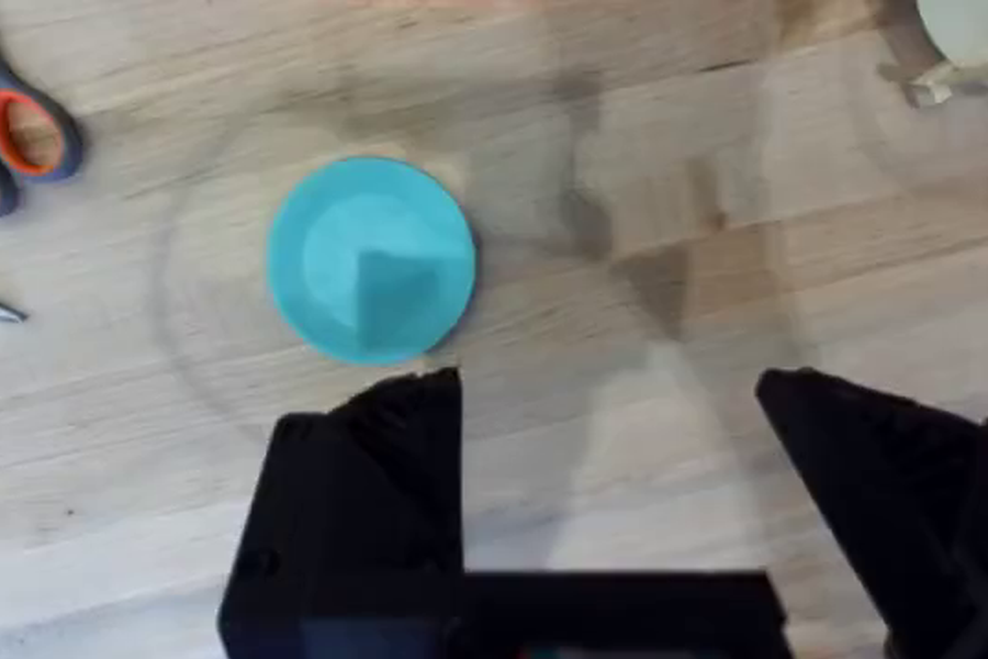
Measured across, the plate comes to 4.5 in.
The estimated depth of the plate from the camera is 14.7 in.
